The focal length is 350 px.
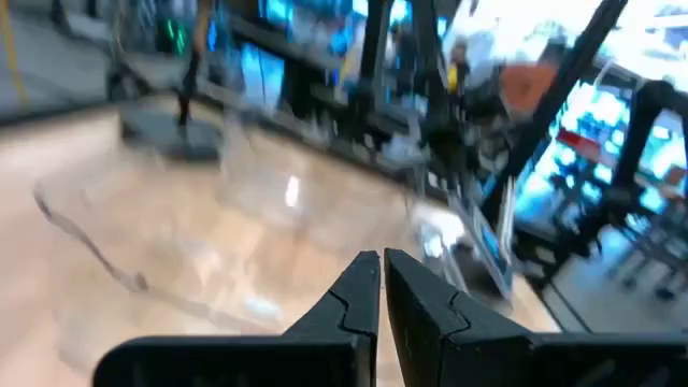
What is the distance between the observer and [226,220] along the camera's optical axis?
0.40 meters

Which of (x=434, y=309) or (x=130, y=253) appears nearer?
(x=434, y=309)

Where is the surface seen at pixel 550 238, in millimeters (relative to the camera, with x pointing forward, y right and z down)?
(787, 465, 94)

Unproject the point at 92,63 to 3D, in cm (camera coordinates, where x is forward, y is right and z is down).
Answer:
(298.8, -220.3, -115.4)

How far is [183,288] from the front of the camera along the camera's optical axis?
0.29m

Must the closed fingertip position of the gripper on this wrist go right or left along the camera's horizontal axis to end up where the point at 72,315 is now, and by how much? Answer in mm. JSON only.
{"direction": "left", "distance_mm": 195}

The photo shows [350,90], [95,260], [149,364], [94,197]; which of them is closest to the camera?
[149,364]

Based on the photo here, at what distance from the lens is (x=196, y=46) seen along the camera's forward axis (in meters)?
0.46

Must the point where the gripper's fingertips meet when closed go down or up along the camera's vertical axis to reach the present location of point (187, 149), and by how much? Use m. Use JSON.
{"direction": "up", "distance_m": 0.083}

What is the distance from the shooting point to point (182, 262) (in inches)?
12.34

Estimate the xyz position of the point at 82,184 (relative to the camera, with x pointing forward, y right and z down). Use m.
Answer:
(0.352, -0.270, -0.013)

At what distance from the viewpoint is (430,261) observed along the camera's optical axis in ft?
1.60

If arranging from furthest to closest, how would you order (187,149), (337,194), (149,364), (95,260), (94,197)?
(337,194) → (187,149) → (94,197) → (95,260) → (149,364)

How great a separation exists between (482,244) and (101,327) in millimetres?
450

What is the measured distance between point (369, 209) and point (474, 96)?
264mm

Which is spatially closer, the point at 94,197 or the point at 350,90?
the point at 94,197

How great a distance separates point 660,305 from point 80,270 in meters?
3.93

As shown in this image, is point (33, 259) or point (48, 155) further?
point (48, 155)

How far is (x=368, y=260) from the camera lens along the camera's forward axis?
0.10 metres

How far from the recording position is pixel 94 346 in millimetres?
220

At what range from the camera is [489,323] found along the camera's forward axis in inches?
2.39

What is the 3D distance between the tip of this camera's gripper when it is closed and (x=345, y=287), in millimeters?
34

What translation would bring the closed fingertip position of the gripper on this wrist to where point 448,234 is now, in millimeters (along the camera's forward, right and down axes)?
(492, 166, 47)

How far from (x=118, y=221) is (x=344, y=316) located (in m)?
0.34

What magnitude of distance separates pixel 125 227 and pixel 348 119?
506mm

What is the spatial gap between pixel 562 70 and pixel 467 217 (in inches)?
15.10

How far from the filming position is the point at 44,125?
41.9 cm
